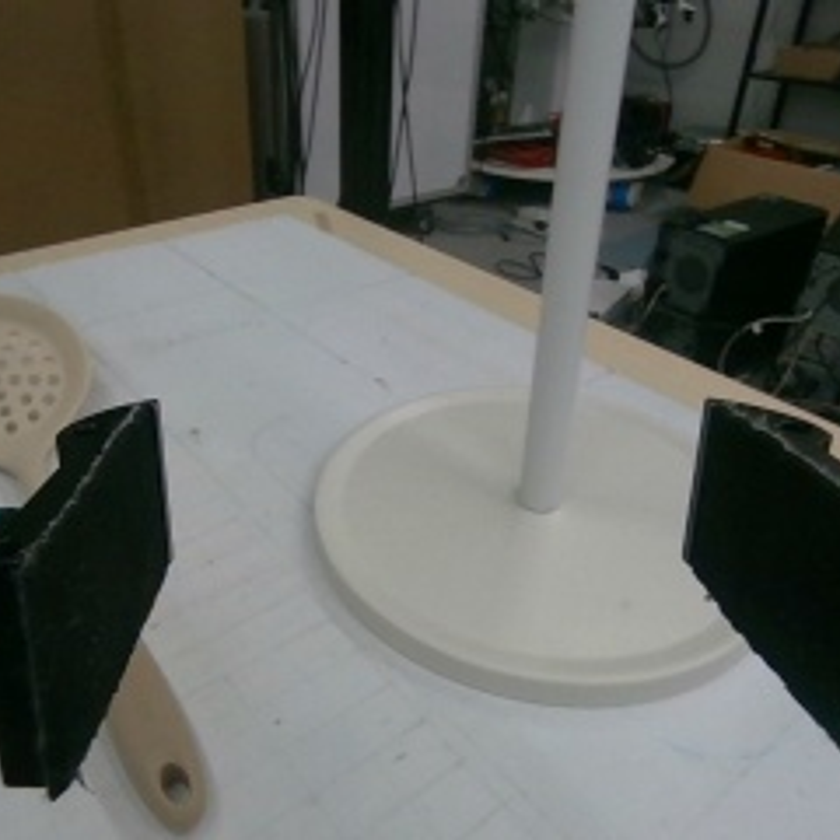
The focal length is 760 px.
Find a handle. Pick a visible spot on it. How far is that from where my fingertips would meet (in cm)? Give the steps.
Where the fingertips would meet: at (409, 463), depth ≈ 11.2 cm
Handle: at (155, 747), depth ≈ 24.2 cm
Forward = object depth - fingertip depth = 24.2 - 11.2 = 13.0 cm
Right of the fingertips ≈ -7.0 cm
Down from the fingertips ≈ 9.8 cm
Distance = sqrt(forward^2 + right^2 + down^2) = sqrt(13.0^2 + (-7.0)^2 + 9.8^2) = 17.7 cm
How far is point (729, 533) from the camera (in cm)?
9.4
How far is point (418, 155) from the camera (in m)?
2.88
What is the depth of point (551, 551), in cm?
32.3
